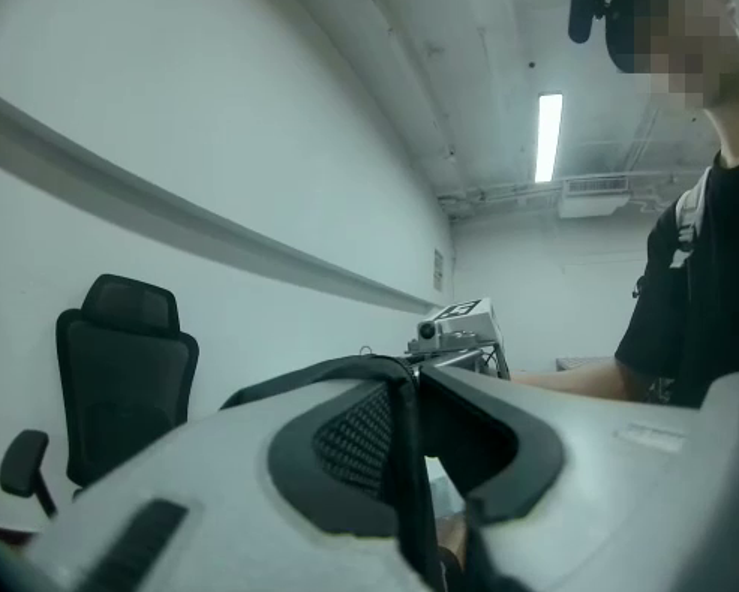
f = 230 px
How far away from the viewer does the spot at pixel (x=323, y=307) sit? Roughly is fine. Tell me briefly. Measured from the camera, the spot at pixel (x=323, y=307) is 152 centimetres away.
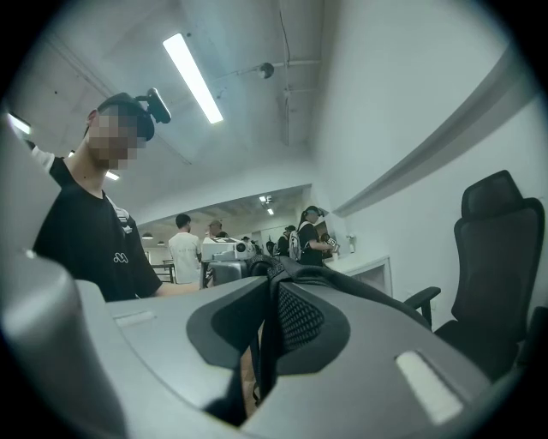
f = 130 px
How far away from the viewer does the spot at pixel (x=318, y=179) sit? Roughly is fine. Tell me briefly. Measured from the camera, the spot at pixel (x=318, y=179) is 249 centimetres away.
